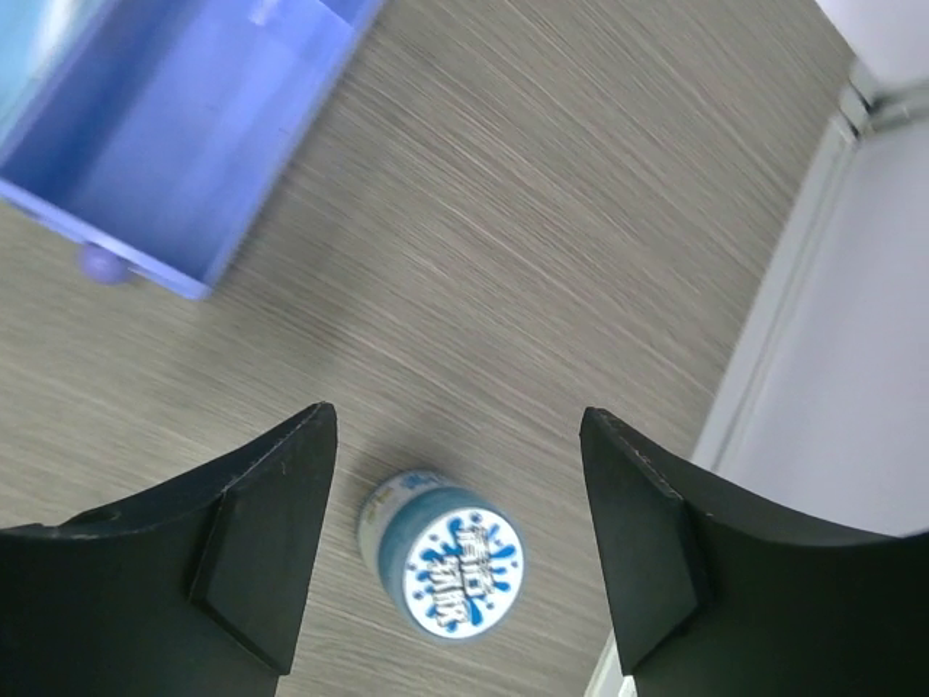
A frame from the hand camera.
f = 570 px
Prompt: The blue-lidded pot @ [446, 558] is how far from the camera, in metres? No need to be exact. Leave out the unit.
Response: 0.25

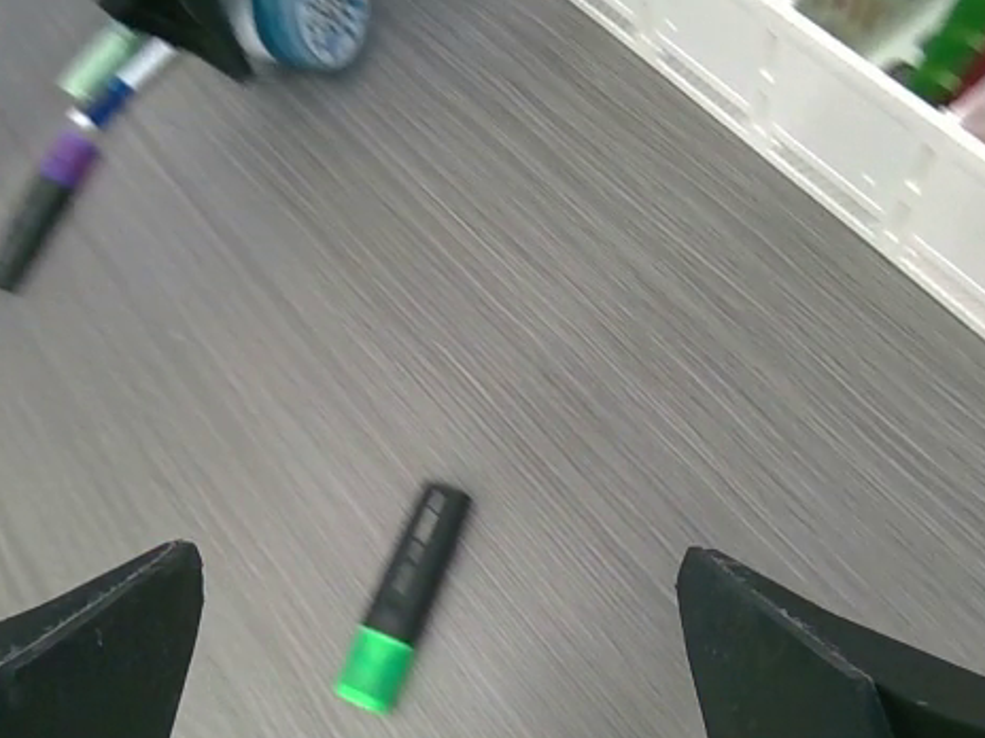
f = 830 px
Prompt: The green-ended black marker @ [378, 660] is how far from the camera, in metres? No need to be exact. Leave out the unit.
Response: 0.36

